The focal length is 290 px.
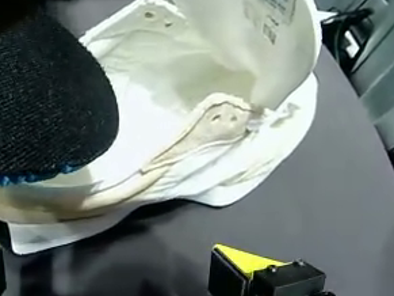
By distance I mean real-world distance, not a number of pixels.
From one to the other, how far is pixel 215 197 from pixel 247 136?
6.3cm

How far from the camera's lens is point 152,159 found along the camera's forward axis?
121 mm

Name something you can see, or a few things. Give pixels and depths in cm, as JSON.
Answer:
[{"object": "shoe", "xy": [198, 108], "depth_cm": 11.7}]

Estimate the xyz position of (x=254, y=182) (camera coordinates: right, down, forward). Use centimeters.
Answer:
(4.8, 2.8, 23.1)

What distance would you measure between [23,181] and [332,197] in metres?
0.28

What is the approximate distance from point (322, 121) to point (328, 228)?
0.12 metres

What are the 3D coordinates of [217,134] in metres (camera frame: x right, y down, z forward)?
(0.010, -0.006, 0.135)

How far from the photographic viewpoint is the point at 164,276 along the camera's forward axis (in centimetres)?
18.5

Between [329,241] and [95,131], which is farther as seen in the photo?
[329,241]

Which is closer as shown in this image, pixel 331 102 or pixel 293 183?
pixel 293 183

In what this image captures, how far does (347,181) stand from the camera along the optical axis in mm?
282

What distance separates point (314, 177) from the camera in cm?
26.7

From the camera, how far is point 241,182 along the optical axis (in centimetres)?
21.8

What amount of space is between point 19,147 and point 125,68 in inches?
4.91

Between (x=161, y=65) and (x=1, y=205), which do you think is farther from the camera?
(x=161, y=65)

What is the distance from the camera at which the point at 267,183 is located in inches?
9.62

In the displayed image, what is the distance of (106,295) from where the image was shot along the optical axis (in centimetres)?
16.6

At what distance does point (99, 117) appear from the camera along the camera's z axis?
0.307ft
